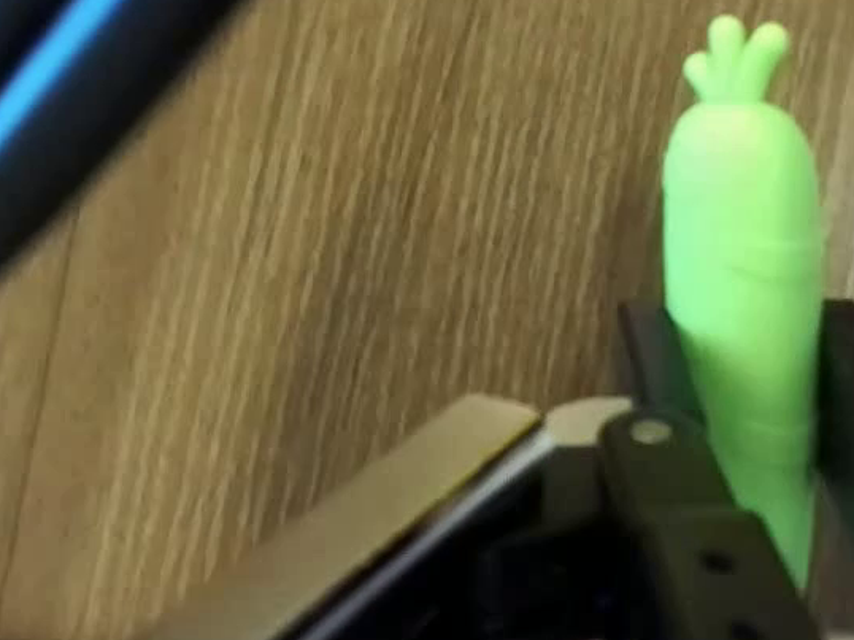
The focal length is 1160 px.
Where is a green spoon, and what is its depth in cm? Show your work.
Pixel: (740, 196)
Edges: (664, 304), (823, 301)
Size in the image = sqrt((823 - 664)**2 + (304 - 301)**2) = 159 px
True size ~ 2.2 cm
Depth = focal length * true size / size in the image = 1160 * 2.2 / 159 = 16.1 cm
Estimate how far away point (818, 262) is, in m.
0.160
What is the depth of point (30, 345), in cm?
22.2
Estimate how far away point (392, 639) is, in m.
0.104
